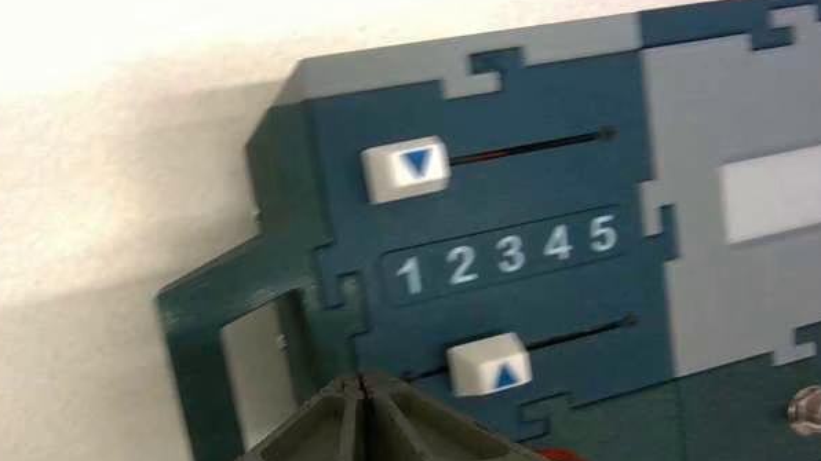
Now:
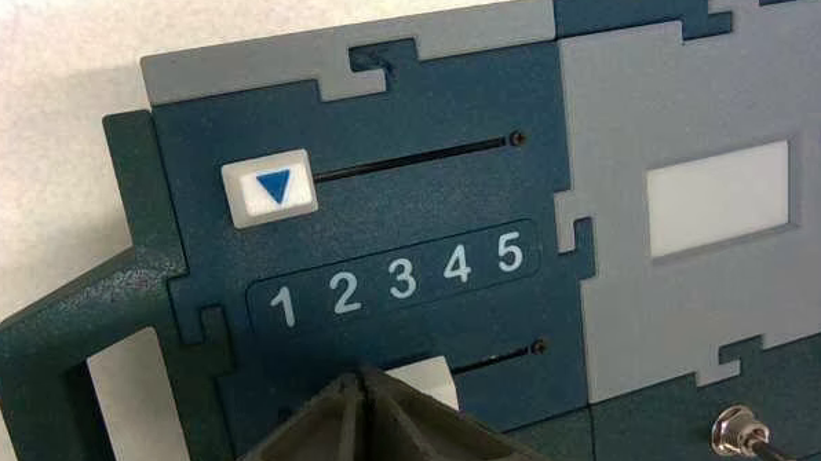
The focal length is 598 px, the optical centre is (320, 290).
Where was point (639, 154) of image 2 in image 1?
[714, 150]
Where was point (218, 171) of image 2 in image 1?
[360, 155]
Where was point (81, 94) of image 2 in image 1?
[202, 109]
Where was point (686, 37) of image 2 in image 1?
[753, 48]
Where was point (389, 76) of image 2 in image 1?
[501, 78]
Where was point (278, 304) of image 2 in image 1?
[405, 274]
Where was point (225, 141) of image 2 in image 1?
[366, 129]
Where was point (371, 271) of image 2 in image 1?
[485, 246]
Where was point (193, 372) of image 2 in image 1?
[332, 331]
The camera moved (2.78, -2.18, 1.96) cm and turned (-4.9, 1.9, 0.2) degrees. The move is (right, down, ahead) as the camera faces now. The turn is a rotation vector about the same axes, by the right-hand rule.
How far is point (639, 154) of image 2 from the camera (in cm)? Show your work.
Match in image 1: (714, 150)
Lens distortion: small
Without the rotation = (714, 150) rotated by (4.9, -1.9, -0.2) degrees = (695, 97)
Parallax in y = 97 - 154 = -57 px
Pixels from centre = 97 - 290 = -193 px
Depth = (focal length * move down - pixels from centre * move ahead) / parallax = (598 * (-2.18) - (-193) * 1.96) / (-57) = (-1303.64 - (-378.28)) / (-57) = -925.36 / (-57) = 16.2 cm
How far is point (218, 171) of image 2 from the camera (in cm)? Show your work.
Match in image 1: (360, 155)
Lens distortion: small
Without the rotation = (360, 155) rotated by (4.9, -1.9, -0.2) degrees = (340, 100)
Parallax in x = 340 - 218 = 122 px
Pixels from centre = 340 - 320 = 20 px
Depth = (focal length * move right - pixels from centre * move ahead) / parallax = (598 * 2.78 - 20 * 1.96) / 122 = (1662.44 - 39.2) / 122 = 1623.24 / 122 = 13.3 cm
